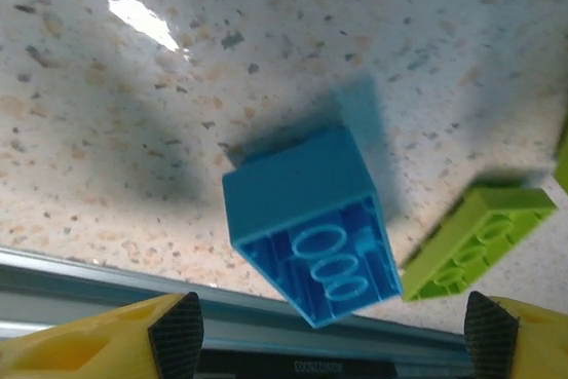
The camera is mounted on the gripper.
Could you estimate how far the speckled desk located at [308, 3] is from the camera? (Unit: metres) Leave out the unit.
0.072
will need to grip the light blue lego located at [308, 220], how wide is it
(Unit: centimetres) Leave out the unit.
3.0
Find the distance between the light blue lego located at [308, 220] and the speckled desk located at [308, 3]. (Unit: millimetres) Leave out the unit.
45
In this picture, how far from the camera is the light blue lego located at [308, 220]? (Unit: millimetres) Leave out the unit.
89
